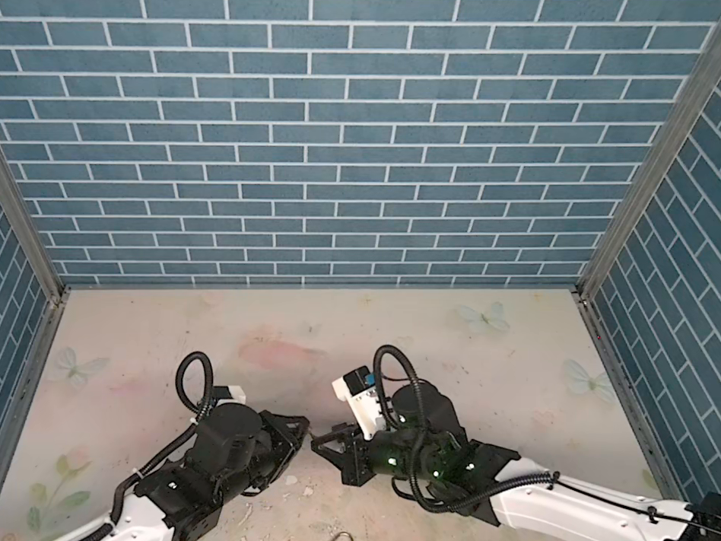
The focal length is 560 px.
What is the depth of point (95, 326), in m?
1.17
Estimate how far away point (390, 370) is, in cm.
110.2
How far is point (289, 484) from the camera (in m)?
0.94
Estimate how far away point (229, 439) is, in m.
0.61
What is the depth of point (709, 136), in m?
0.92
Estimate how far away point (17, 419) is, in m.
1.07
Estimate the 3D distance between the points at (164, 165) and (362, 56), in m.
0.40
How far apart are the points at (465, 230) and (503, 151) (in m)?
0.18
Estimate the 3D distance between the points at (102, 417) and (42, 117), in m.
0.54
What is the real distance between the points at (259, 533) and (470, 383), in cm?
49.0
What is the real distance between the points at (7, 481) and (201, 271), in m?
0.56
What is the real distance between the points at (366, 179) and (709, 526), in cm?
77.1
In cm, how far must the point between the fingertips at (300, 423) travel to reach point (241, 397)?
9.8
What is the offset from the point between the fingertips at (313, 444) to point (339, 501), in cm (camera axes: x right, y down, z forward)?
4.5, 11.5, 11.7
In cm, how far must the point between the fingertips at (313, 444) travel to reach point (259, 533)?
19.7
